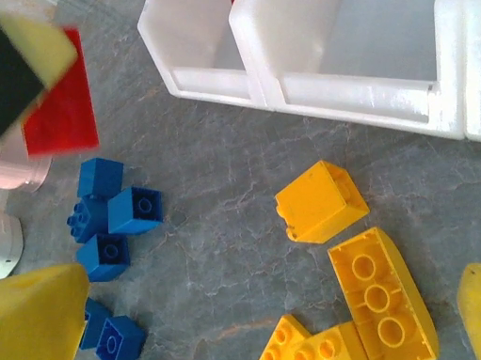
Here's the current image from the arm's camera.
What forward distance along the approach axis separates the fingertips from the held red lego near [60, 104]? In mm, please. 102mm along the approach axis.
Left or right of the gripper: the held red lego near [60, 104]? It's left for the held red lego near [60, 104].
